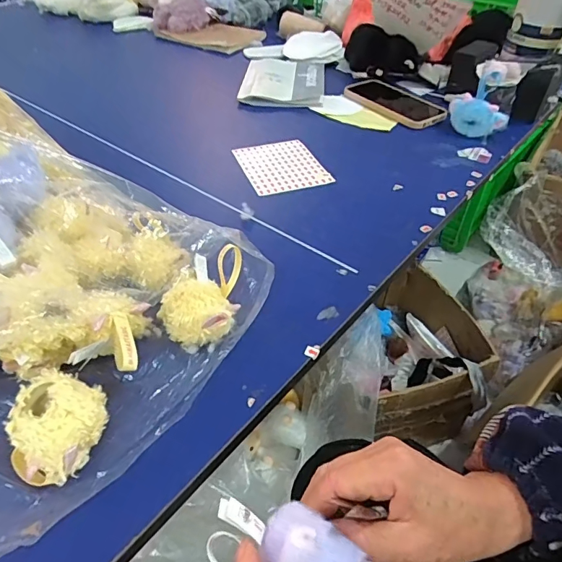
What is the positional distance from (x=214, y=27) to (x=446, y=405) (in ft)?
2.943

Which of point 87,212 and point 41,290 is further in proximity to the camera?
point 87,212

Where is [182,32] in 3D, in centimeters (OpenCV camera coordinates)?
(-21.2, -53.6, 94.7)

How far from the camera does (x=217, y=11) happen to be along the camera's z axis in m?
0.953

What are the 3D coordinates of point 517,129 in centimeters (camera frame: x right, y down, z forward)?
(35.3, -22.6, 65.6)

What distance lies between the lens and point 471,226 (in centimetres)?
123.6

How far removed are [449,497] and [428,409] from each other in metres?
0.497

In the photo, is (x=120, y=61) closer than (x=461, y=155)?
No

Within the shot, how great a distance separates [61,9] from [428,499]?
127.4cm

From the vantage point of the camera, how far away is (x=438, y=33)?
738 millimetres

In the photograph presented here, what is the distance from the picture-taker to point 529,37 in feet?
2.387

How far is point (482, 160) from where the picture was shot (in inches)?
23.43

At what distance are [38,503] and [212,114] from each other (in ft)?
1.971

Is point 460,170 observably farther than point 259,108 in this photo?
No

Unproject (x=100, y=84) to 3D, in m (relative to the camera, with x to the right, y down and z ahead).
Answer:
(-0.355, -0.386, 0.862)

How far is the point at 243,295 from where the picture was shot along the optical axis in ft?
1.252

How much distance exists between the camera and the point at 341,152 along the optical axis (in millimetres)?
584

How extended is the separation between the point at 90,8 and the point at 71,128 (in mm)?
522

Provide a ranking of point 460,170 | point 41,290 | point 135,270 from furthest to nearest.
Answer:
1. point 460,170
2. point 135,270
3. point 41,290

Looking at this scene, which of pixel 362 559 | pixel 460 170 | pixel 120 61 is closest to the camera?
pixel 362 559

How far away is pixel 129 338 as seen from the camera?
1.052ft

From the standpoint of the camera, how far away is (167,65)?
2.786ft

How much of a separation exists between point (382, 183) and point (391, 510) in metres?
0.391
